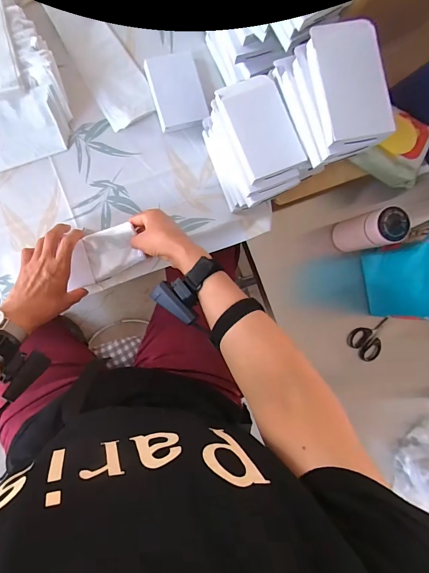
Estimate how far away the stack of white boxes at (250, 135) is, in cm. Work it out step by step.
Endpoints: (225, 87), (271, 199)
Real size ≈ 19.7 cm
Apparent size = sqrt((271 - 225)^2 + (199 - 87)^2) = 121 px
Focal length ≈ 320 px
Depth = focal length * real size / apparent size = 320 * 19.7 / 121 = 52.1 cm
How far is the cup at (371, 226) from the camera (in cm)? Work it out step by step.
Endpoints: (332, 241), (410, 220)
Real size ≈ 15.0 cm
Apparent size = sqrt((410 - 332)^2 + (241 - 220)^2) = 81 px
Depth = focal length * real size / apparent size = 320 * 15.0 / 81 = 59.3 cm
